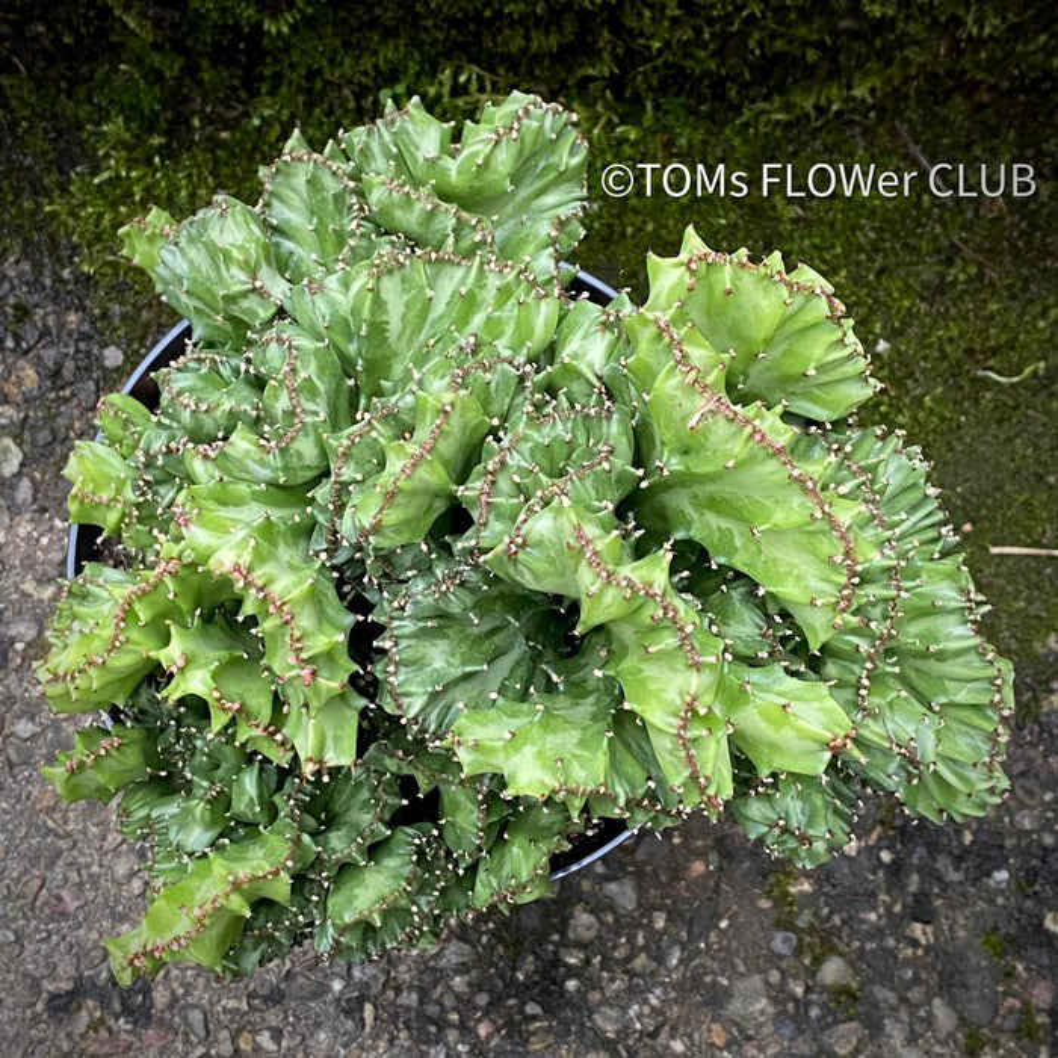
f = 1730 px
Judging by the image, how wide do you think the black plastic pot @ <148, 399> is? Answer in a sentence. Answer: That'd be about 18.5 cm.
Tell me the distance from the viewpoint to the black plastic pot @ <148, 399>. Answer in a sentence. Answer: Its depth is about 47.9 cm.
